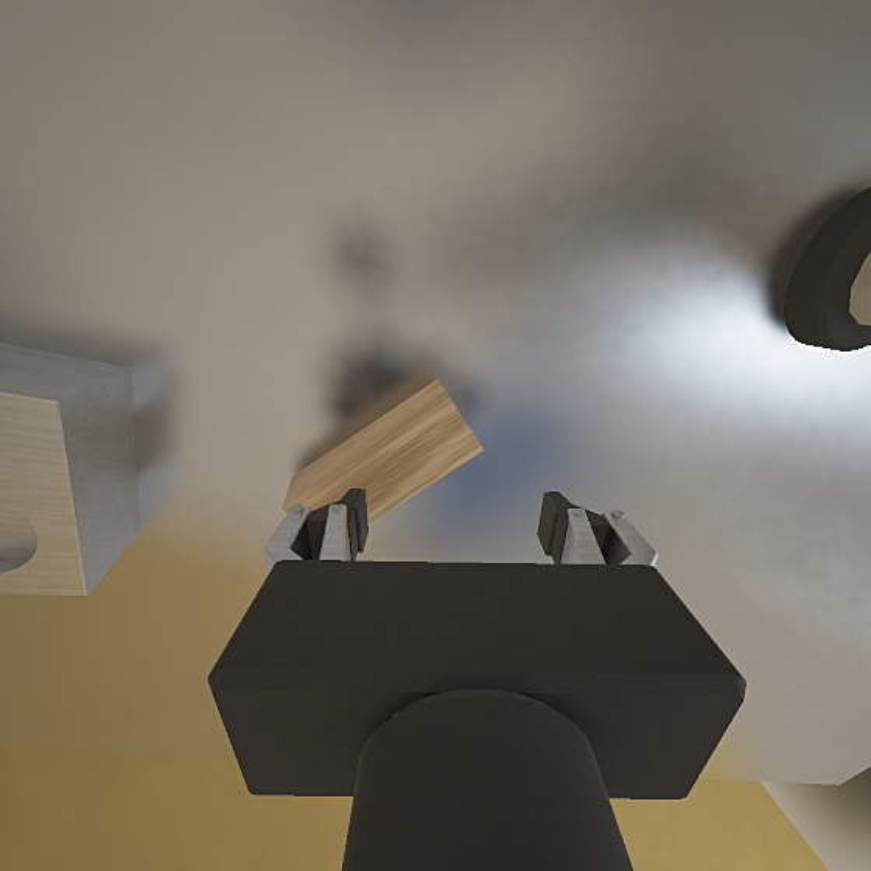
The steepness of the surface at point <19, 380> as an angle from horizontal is 90°.
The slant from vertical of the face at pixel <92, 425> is 0°.
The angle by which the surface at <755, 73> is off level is 0°.
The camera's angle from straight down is 29°.
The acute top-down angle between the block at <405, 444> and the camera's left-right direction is 32°.
